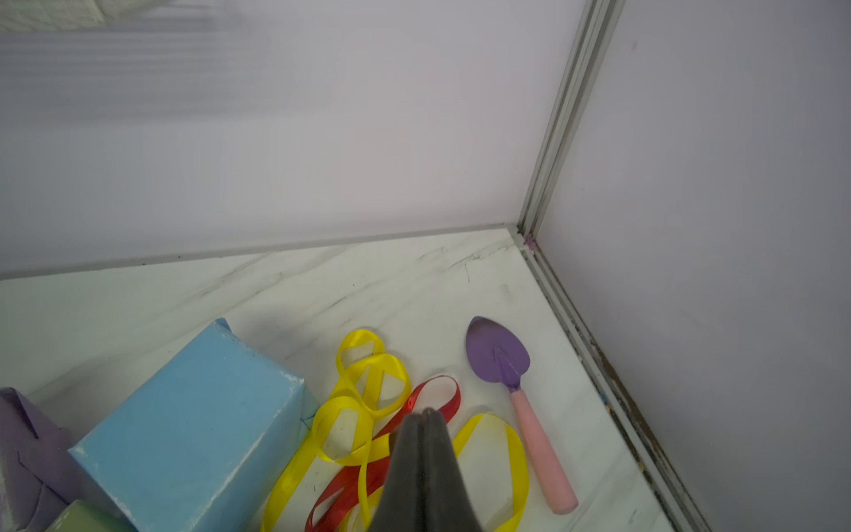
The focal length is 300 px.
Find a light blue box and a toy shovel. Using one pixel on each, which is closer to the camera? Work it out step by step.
Light blue box: at (187, 457), depth ≈ 23.6 cm
Toy shovel: at (497, 355), depth ≈ 36.3 cm
Depths: 23.6 < 36.3
Closer: light blue box
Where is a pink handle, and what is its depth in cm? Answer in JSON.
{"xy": [563, 501], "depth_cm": 27.2}
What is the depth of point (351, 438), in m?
0.32
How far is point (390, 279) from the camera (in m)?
0.47
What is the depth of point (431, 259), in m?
0.50
